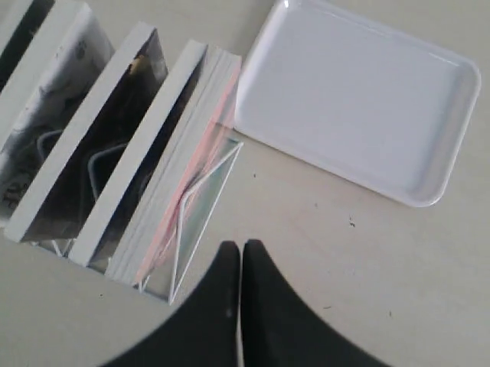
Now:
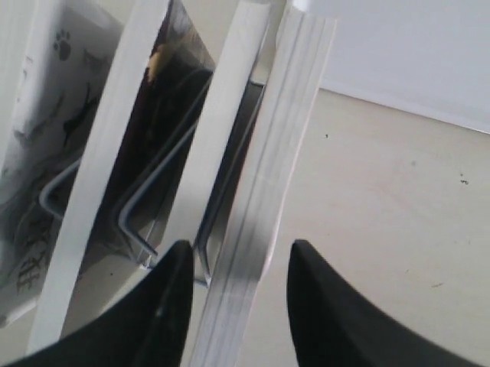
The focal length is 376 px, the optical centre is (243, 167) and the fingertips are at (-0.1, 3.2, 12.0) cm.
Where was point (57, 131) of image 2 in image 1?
[60, 102]
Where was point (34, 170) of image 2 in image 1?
[40, 119]
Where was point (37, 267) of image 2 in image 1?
[18, 194]
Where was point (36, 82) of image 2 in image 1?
[60, 63]
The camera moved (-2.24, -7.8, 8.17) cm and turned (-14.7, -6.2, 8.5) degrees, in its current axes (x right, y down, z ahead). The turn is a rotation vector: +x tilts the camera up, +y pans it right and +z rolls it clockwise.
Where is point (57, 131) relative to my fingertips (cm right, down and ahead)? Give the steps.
Same point in image 1: (60, 102)
Lens distortion: small
With the camera's turn undone = (60, 102) rotated by (14.7, 6.2, -8.5) degrees = (82, 28)
Parallax in y = 28 - 131 = -103 px
Pixels from centre = 28 - 167 = -139 px
Depth = (focal length * move down - pixels from centre * move ahead) / parallax = (376 * (-7.8) - (-139) * 8.17) / (-103) = (-2932.8 - (-1135.63)) / (-103) = -1797.17 / (-103) = 17.4 cm
Right of the camera = (x - centre x) * depth / focal length = (57 - 243) * 17.4 / 376 = -8.6 cm
Down from the camera = (y - centre y) * depth / focal length = (131 - 167) * 17.4 / 376 = -1.7 cm
From the fingertips = (right, down, depth) - fingertips = (-8.6, -1.7, 17.4) - (-0.1, 3.2, 12.0) = (-8.5, -4.9, 5.4) cm
Would closing now pinch that exact spot? no
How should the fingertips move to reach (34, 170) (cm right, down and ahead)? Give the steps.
Same point in image 1: (40, 119)
Lens distortion: small
With the camera's turn undone = (40, 119) rotated by (14.7, 6.2, -8.5) degrees = (68, 50)
Parallax in y = 50 - 170 = -120 px
Pixels from centre = 50 - 167 = -117 px
Depth = (focal length * move down - pixels from centre * move ahead) / parallax = (376 * (-7.8) - (-117) * 8.17) / (-120) = (-2932.8 - (-955.89)) / (-120) = -1976.91 / (-120) = 16.5 cm
Right of the camera = (x - centre x) * depth / focal length = (34 - 243) * 16.5 / 376 = -9.2 cm
Down from the camera = (y - centre y) * depth / focal length = (170 - 167) * 16.5 / 376 = 0.1 cm
From the fingertips = (right, down, depth) - fingertips = (-9.2, 0.1, 16.5) - (-0.1, 3.2, 12.0) = (-9.1, -3.1, 4.5) cm
Would closing now pinch that exact spot? no
